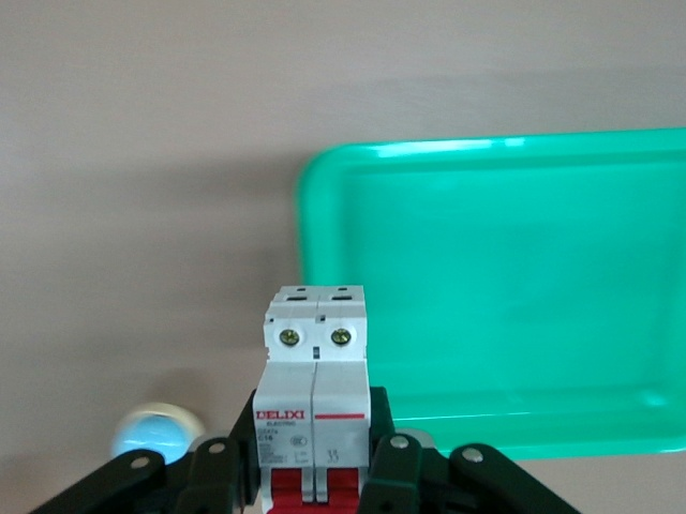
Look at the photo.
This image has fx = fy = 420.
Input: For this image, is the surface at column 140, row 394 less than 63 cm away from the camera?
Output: yes
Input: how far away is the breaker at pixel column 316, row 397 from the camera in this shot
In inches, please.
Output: Approximately 5.0 in.
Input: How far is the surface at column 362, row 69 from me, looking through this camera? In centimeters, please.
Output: 28.9 cm or so.
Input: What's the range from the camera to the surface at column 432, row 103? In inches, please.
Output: The surface at column 432, row 103 sits about 11.7 in away.
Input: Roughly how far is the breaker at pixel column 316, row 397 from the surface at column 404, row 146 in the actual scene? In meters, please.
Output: Looks like 0.203 m.
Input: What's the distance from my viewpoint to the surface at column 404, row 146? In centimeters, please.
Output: I'd say 28.3 cm.
